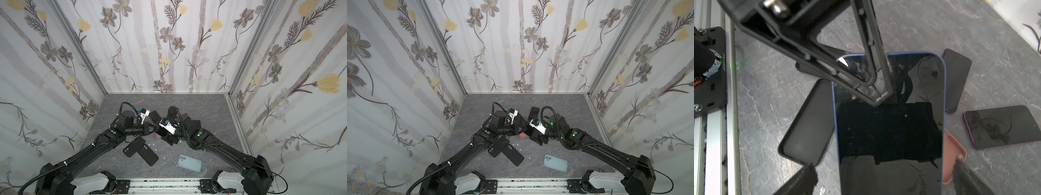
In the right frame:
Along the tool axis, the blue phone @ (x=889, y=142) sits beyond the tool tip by 14 millimeters.
